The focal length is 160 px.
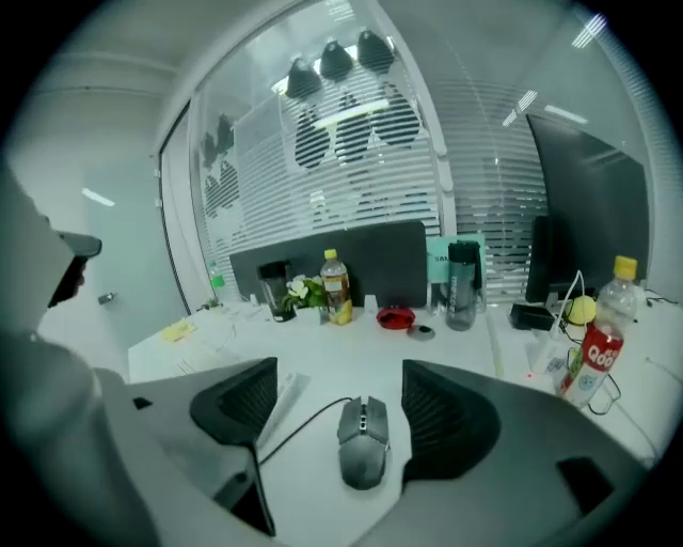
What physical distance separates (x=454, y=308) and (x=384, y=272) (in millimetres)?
197

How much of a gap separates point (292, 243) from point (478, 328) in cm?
58.2

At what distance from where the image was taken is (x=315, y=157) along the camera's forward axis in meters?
0.490

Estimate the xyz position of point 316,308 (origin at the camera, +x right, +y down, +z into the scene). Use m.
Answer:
(-0.068, 0.086, 0.434)

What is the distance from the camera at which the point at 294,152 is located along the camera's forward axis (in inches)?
19.89

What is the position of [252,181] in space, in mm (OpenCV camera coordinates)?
(-398, -430, 605)

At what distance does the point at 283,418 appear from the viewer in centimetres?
19.4

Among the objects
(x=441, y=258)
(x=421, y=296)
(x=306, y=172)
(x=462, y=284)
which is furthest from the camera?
(x=306, y=172)

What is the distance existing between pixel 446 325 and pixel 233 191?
3.344ft

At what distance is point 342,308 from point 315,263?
17.4 centimetres

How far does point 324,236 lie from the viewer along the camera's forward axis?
0.468m

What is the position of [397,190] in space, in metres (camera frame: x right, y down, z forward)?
(0.163, -0.249, 0.418)

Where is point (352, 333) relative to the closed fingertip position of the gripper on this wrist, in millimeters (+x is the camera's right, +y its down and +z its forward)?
(36, 92, 289)

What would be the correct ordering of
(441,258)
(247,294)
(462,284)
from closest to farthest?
(462,284)
(441,258)
(247,294)

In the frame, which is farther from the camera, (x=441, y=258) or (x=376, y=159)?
(x=376, y=159)

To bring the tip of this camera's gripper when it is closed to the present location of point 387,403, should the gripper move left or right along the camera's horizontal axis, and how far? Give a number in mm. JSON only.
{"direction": "right", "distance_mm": 78}

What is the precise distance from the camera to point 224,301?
0.677m

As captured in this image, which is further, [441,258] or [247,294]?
[247,294]

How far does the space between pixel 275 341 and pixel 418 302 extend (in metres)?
0.412

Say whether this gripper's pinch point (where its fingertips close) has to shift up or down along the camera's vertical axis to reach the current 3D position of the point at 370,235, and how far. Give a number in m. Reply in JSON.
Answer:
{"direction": "up", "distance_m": 0.164}

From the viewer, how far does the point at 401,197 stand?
418 mm

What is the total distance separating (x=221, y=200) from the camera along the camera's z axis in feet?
2.323

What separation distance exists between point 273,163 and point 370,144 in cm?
39.3

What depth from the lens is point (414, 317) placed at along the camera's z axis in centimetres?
37.9

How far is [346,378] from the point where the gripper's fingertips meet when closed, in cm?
20.7

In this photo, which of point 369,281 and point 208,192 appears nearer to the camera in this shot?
point 369,281

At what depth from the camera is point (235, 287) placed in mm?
786
